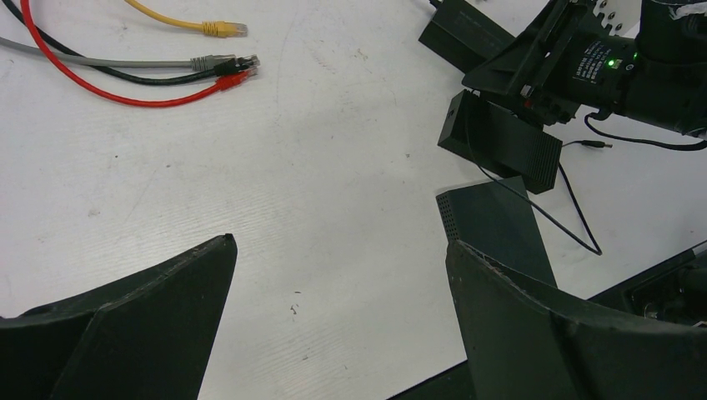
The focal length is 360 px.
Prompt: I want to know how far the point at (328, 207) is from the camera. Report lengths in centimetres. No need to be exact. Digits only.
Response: 36

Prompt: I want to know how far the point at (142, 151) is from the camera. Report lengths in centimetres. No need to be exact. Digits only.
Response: 33

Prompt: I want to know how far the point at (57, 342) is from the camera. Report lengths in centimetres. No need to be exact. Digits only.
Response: 6

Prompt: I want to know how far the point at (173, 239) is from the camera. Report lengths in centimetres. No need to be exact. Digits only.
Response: 32

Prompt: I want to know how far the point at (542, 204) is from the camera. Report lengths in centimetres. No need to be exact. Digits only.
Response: 43

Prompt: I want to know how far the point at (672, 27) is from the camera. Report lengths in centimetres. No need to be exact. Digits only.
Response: 21

